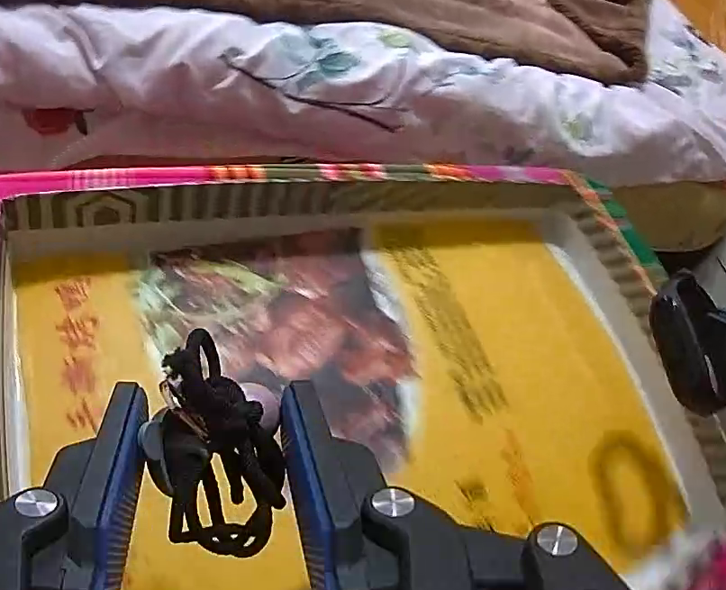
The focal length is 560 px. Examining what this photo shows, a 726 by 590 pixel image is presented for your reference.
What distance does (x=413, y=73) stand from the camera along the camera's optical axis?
538 mm

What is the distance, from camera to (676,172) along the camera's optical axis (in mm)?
817

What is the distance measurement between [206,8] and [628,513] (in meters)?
0.55

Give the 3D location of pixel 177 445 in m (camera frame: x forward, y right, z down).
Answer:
(0.102, -0.035, 0.030)

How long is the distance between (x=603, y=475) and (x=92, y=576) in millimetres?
251

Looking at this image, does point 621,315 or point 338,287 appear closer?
point 338,287

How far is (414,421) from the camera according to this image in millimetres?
228

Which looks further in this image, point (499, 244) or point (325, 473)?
point (499, 244)

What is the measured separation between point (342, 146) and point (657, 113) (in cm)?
58.1

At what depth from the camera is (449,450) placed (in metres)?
0.23

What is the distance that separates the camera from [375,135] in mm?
545

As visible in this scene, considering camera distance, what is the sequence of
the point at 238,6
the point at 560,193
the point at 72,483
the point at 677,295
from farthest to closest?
the point at 238,6 → the point at 560,193 → the point at 677,295 → the point at 72,483

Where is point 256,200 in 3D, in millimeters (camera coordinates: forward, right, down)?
(242, -47, -42)

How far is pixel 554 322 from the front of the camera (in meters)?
0.30

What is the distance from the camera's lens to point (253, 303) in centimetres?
23.4

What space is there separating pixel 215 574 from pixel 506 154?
1.884ft

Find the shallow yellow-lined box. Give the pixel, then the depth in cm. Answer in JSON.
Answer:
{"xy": [494, 371], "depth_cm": 26.1}

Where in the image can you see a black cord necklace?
(220, 470)

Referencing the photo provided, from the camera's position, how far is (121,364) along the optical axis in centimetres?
19.5
